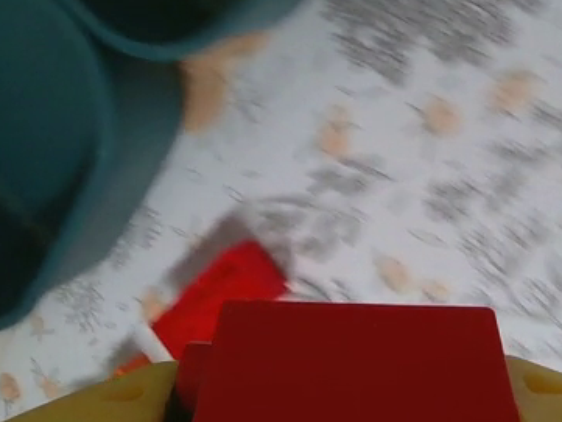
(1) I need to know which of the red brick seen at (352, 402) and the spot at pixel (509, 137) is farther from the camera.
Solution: Of the red brick seen at (352, 402) and the spot at pixel (509, 137), the more distant from the viewpoint is the spot at pixel (509, 137).
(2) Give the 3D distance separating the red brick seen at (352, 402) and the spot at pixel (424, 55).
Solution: Straight-line distance, the red brick seen at (352, 402) to the spot at pixel (424, 55): 190 millimeters.
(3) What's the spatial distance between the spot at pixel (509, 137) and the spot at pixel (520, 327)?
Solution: The spot at pixel (509, 137) and the spot at pixel (520, 327) are 75 millimeters apart.
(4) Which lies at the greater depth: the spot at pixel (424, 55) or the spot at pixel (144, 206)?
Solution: Depth comparison of the spot at pixel (424, 55) and the spot at pixel (144, 206): the farther is the spot at pixel (144, 206).
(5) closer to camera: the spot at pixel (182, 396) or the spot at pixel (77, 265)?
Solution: Measured from the camera, the closer of the spot at pixel (182, 396) and the spot at pixel (77, 265) is the spot at pixel (182, 396).
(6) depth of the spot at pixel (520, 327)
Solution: From the viewpoint of this photo, the spot at pixel (520, 327) is 237 millimeters away.
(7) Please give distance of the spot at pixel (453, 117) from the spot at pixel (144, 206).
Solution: The segment joining the spot at pixel (453, 117) and the spot at pixel (144, 206) has a length of 163 millimeters.
